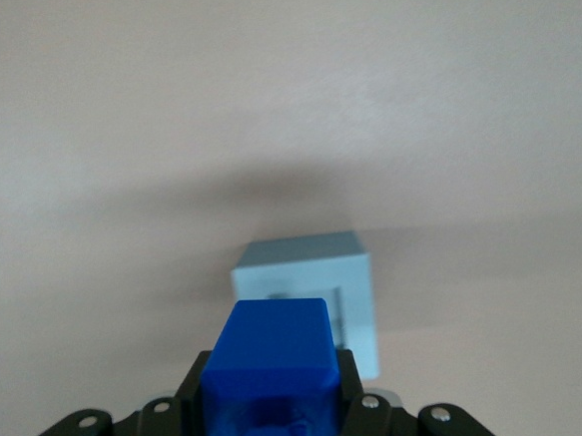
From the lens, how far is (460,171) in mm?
315

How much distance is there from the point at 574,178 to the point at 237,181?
11.11 inches

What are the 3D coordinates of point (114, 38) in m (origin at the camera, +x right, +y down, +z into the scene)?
(-0.140, -0.142, 0.310)

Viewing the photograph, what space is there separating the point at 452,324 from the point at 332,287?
149 millimetres

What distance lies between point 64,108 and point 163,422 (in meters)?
0.304

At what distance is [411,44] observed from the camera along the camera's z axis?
0.986ft

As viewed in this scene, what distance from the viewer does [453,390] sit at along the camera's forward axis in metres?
0.349

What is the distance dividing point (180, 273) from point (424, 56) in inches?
10.72

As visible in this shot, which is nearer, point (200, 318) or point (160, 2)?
point (160, 2)

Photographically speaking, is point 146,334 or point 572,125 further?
point 146,334

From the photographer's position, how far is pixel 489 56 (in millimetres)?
299

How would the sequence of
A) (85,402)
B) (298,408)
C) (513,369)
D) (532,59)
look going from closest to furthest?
(298,408), (532,59), (513,369), (85,402)

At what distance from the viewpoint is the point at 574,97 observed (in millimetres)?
301

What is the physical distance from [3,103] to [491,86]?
396 mm

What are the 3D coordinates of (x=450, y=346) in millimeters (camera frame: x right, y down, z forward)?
(146, 118, 342)

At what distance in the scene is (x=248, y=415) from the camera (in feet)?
0.408

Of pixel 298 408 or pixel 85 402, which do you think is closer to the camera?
pixel 298 408

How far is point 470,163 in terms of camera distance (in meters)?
0.314

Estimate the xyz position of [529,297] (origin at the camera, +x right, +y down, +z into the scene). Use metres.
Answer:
(0.212, 0.071, 0.331)

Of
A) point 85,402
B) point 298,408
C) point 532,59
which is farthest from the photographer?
point 85,402

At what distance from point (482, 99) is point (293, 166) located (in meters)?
0.161

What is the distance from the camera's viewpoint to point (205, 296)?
34.4 cm

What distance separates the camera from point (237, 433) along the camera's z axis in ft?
0.405
